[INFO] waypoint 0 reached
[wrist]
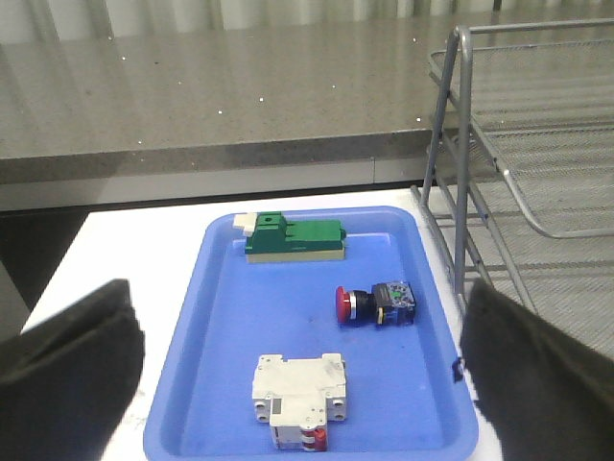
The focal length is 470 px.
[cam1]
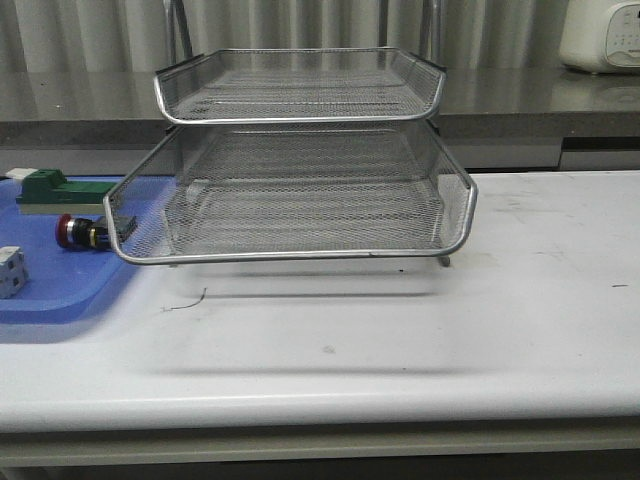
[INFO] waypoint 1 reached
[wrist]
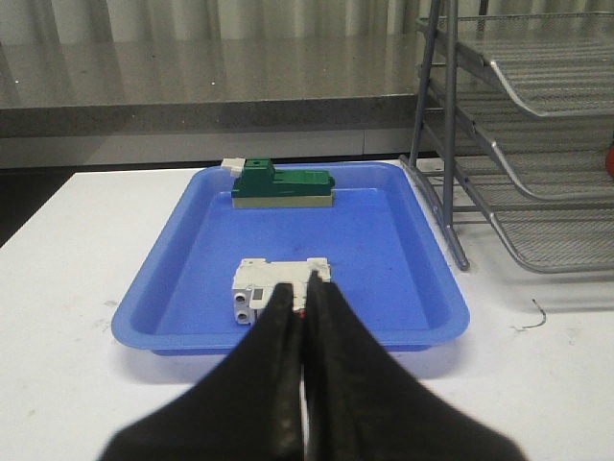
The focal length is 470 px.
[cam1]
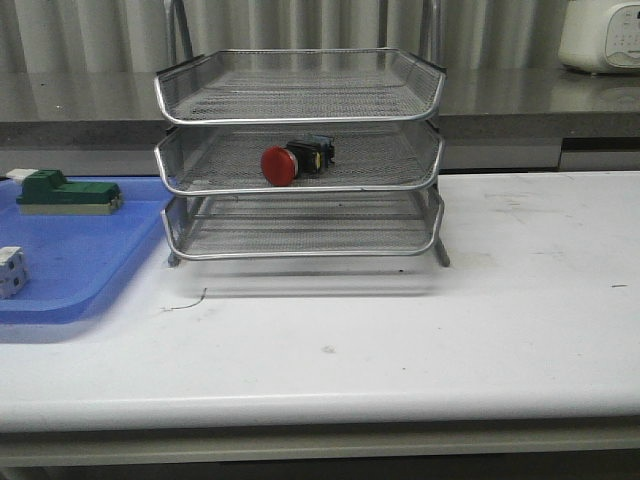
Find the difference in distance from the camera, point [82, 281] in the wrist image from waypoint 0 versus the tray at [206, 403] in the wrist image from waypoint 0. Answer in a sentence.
Point [82, 281] in the wrist image from waypoint 0 is farther by 148 mm.

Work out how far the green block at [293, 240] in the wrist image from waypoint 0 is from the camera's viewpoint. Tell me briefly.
Somewhere near 551 mm.

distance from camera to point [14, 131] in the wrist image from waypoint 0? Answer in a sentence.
It's 715 mm away.

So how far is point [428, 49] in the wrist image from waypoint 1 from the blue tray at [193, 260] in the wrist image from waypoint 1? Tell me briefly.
Roughly 339 mm.

